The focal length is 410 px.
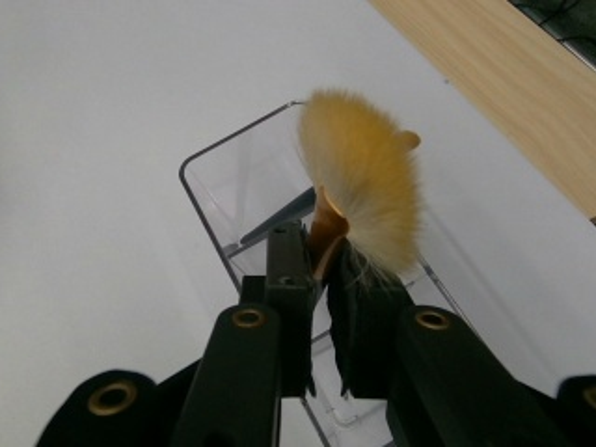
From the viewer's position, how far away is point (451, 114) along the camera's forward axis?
0.929 feet

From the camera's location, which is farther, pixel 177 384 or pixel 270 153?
pixel 270 153

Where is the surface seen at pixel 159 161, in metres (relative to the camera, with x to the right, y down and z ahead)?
(-0.099, -0.044, 0.284)

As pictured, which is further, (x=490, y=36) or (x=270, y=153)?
(x=490, y=36)

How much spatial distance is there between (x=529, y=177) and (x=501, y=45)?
0.133 meters

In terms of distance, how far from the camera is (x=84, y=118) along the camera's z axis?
30.3 centimetres

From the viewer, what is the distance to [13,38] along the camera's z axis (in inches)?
13.32

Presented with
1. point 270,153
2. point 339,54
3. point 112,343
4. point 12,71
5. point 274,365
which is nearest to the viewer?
point 274,365

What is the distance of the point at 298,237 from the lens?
10.1cm

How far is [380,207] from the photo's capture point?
85 mm

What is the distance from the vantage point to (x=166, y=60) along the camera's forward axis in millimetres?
314

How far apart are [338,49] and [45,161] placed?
23.5 cm

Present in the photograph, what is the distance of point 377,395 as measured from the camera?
0.259ft

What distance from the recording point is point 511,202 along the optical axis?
26.0 centimetres

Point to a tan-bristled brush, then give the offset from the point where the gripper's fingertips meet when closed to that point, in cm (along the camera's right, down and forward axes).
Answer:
(360, 176), offset (1.1, -1.7, -2.6)

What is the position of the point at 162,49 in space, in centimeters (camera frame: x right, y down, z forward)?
(-10.9, -14.0, 31.8)

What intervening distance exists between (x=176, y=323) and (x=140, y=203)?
0.087 m
